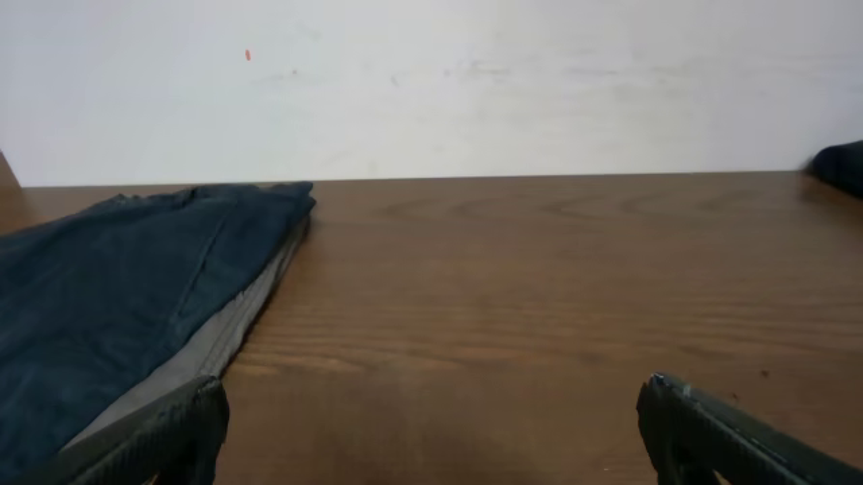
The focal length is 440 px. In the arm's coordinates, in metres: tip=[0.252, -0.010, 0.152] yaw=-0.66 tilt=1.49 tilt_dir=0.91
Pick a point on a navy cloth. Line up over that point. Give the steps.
Navy cloth: at (122, 274)
Spot straight below the gripper: below the picture
Gap right in the picture ~ -0.238 m
Gap up in the picture ~ 0.207 m
Picture right, in the arm's axes = (cos(yaw), sin(yaw)) = (cos(-0.66), sin(-0.66)) = (0.790, -0.613)
Picture up, in the arm's axes = (-sin(yaw), cos(yaw)) = (0.613, 0.790)
Move = gap right * picture right + gap up * picture up = -0.238 * (0.790, -0.613) + 0.207 * (0.613, 0.790) = (-0.061, 0.309) m
New position = tip + move = (0.252, -0.010) + (-0.061, 0.309) = (0.191, 0.299) m
Distance to move = sqrt((-0.061)**2 + 0.309**2) = 0.315 m
Lined up before the move (within 0.02 m)? 0.315 >= 0.02, so no
